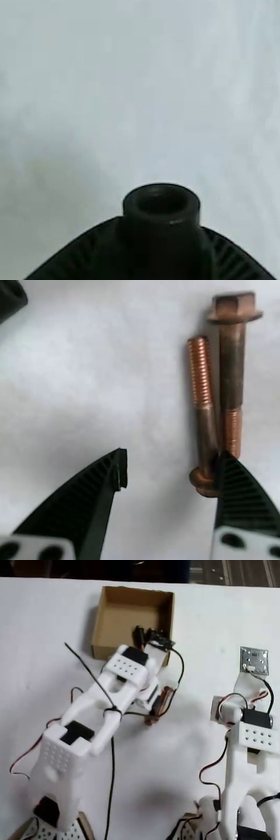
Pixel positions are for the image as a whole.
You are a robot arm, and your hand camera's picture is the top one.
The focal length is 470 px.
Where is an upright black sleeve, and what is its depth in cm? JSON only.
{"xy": [162, 253], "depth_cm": 12.1}
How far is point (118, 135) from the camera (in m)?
0.184
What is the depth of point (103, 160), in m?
0.184
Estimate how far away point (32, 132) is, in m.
0.184
